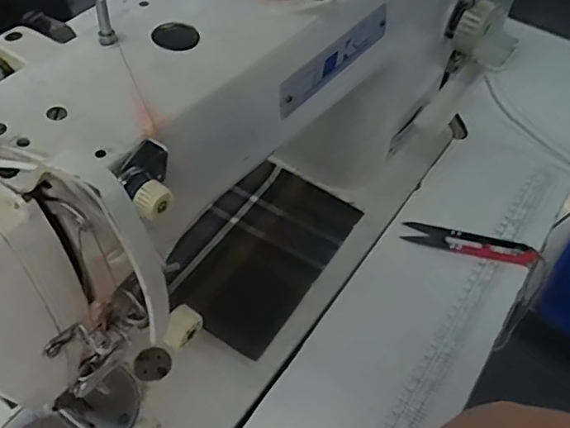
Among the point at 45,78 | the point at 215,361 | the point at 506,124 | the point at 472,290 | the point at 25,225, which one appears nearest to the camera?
the point at 25,225

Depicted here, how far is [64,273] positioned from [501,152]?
1.513 ft

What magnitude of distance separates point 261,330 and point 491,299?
0.180m

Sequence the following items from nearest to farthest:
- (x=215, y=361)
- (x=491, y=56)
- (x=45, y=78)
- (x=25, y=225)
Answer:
(x=25, y=225) < (x=45, y=78) < (x=215, y=361) < (x=491, y=56)

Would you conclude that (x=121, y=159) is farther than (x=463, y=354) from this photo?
No

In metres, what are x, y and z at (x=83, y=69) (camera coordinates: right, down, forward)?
(-0.085, -0.061, 0.251)

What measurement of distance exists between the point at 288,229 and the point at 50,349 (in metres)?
0.269

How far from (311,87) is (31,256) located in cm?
16.8

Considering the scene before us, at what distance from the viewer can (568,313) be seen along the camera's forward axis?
0.704 m

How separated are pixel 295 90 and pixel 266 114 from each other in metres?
0.022

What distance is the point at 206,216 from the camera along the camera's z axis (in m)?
0.486

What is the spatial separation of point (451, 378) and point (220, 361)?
0.162 m

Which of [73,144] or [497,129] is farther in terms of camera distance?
[497,129]

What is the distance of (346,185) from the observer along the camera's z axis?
0.505m

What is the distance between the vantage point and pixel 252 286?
1.458 feet

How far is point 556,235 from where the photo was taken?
1.999 ft

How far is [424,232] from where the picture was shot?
0.488 meters

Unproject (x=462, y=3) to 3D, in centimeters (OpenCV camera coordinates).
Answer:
(13.2, -15.7, 44.6)

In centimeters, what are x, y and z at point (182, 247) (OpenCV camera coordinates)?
(-7.9, 2.6, 46.3)

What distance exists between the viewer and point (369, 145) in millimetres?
477

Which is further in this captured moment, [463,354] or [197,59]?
[463,354]

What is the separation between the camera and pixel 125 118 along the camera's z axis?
0.233m

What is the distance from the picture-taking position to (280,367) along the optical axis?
0.407 metres
